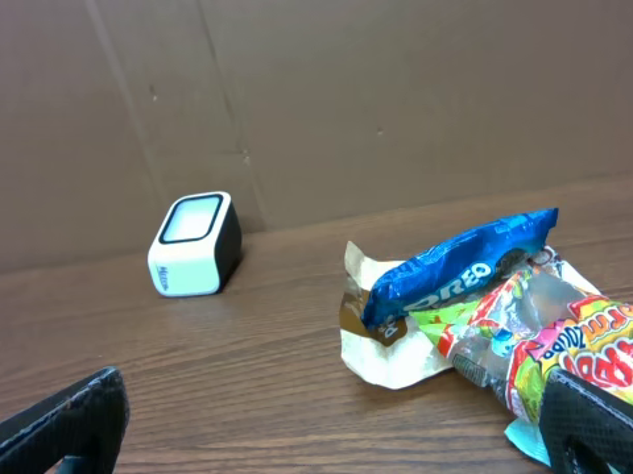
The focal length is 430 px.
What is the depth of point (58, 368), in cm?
44.1
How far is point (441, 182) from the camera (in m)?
0.60
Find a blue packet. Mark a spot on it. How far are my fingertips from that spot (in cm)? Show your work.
Where the fingertips would meet: pixel (330, 391), depth ~ 9.5 cm
Blue packet: pixel (459, 265), depth ~ 35.2 cm
Forward = object depth - fingertip depth = 35.2 - 9.5 = 25.7 cm
Right of the fingertips ~ 10.6 cm
Down from the fingertips ~ -1.0 cm
Straight-line distance = sqrt(forward**2 + right**2 + down**2) = sqrt(25.7**2 + 10.6**2 + (-1.0)**2) = 27.8 cm
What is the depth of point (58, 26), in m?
0.55
